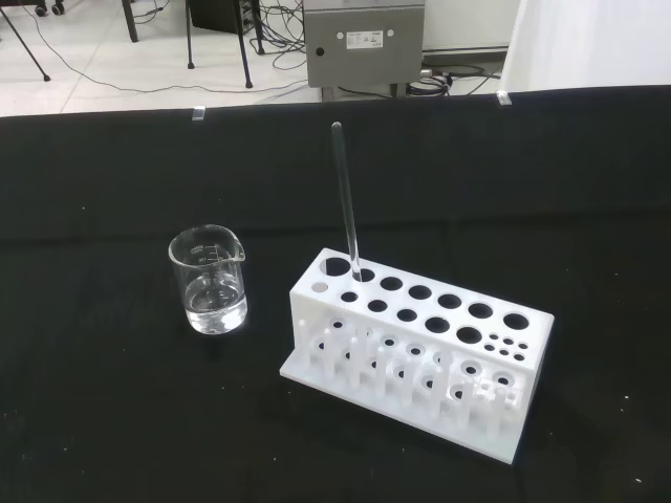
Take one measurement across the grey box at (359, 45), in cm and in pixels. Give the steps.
Actual size ≈ 43.6 cm
Opposite edges: (306, 45), (421, 46)
Apparent size = sqrt((421 - 306)^2 + (46 - 45)^2) = 115 px
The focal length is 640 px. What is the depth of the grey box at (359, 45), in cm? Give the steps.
Depth = focal length * actual size / apparent size = 640 * 43.6 / 115 = 242.6 cm
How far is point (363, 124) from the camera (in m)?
1.007
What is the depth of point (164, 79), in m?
2.813
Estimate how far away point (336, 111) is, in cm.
104.3
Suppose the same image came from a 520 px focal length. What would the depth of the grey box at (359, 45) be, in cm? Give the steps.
Depth = focal length * actual size / apparent size = 520 * 43.6 / 115 = 197.1 cm
